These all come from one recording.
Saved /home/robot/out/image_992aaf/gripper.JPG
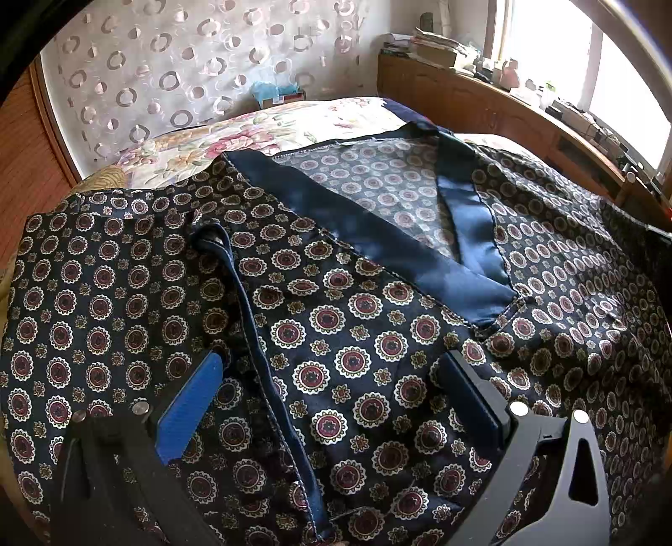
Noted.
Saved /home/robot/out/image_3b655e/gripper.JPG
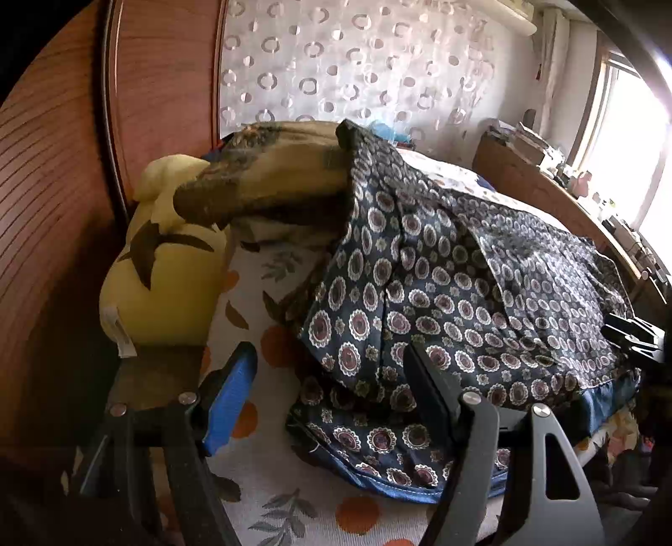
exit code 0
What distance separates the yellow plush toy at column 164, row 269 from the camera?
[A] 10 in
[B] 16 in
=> [A]
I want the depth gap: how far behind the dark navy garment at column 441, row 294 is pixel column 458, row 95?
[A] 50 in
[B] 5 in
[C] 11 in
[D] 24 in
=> [A]
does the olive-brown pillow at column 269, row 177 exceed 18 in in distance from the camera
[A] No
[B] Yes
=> [A]
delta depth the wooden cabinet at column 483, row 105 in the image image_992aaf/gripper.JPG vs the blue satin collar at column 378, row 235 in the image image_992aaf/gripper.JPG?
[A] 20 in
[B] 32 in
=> [B]
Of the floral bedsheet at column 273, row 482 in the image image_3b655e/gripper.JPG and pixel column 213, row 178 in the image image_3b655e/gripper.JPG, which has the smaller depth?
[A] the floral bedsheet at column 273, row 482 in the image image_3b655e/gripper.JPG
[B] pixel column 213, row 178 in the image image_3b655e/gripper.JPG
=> [A]
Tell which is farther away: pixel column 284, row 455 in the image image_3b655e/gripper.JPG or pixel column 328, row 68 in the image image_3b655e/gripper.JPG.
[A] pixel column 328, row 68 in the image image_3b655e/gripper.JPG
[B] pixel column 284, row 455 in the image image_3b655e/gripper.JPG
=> [A]
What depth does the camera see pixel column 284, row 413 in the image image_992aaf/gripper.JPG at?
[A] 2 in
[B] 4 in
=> [B]
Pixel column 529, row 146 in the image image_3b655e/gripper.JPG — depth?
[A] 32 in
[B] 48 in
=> [B]
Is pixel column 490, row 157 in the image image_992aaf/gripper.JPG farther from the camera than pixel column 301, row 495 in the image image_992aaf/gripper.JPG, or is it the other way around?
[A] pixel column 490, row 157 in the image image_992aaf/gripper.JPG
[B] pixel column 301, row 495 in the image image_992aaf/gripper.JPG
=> [A]
